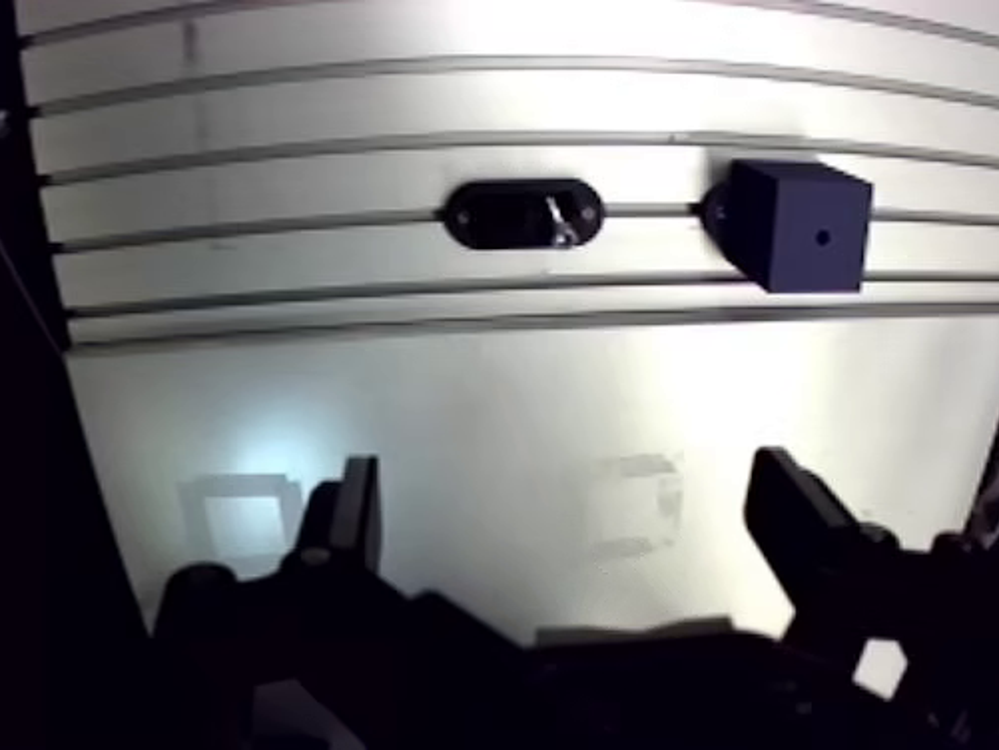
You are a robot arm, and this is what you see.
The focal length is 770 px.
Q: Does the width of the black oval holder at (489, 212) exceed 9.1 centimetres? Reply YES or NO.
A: NO.
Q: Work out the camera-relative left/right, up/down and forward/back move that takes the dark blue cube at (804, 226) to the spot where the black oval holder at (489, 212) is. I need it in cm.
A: Left: 19.7 centimetres / up: 1.0 centimetres / forward: 4.7 centimetres.
